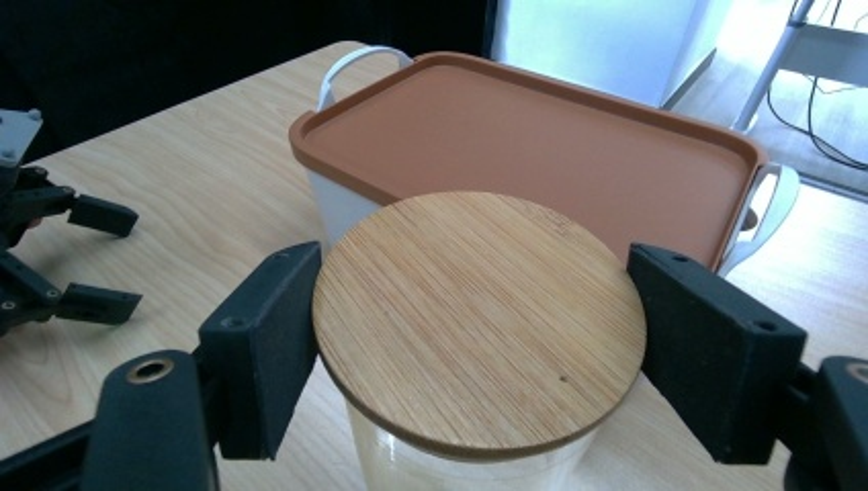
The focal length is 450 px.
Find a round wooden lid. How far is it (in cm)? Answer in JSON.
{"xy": [480, 318], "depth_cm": 7.5}
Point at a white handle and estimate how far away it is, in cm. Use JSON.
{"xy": [326, 97], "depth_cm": 29.9}
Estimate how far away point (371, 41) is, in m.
1.436
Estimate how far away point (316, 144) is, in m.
0.281
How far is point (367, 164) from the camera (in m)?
0.266
